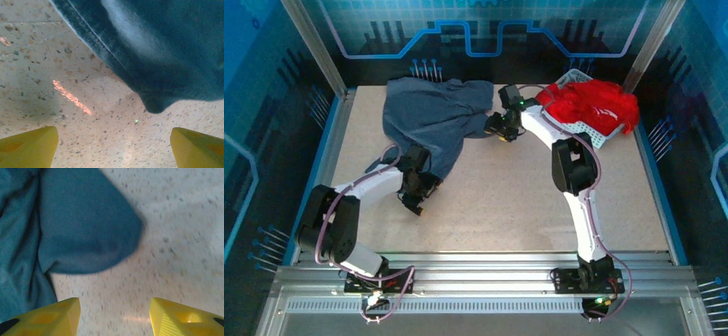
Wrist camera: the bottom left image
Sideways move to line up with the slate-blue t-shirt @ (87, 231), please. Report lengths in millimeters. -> I'd say 26 mm to the left.
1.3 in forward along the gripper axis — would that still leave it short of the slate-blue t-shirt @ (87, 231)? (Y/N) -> Y
